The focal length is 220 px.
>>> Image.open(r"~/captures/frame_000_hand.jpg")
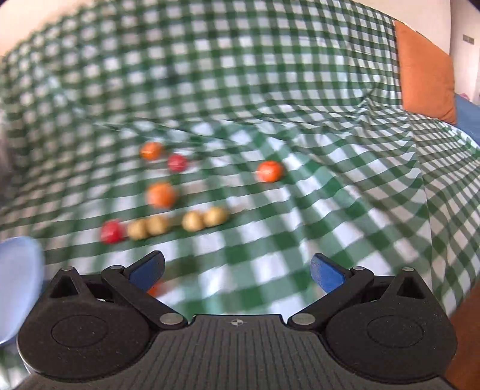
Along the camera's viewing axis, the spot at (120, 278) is 7.6 centimeters out.
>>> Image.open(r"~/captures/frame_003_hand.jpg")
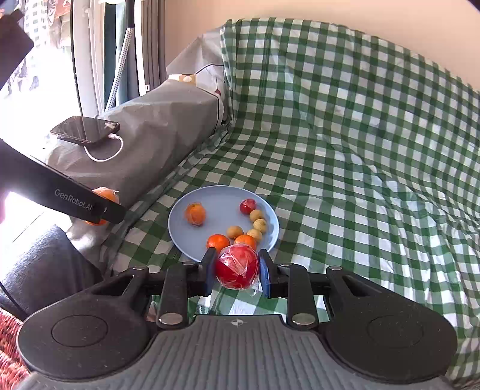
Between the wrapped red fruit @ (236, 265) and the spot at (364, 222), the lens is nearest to the wrapped red fruit @ (236, 265).
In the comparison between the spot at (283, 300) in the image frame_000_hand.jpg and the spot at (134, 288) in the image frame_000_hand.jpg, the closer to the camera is the spot at (134, 288) in the image frame_000_hand.jpg.
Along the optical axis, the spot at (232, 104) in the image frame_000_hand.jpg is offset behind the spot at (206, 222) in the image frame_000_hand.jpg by 25.7 centimeters.
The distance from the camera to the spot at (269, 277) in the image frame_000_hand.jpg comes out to 22.5 centimeters.
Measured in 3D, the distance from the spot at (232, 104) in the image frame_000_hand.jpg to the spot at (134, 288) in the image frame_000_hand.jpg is 54.3 centimeters.
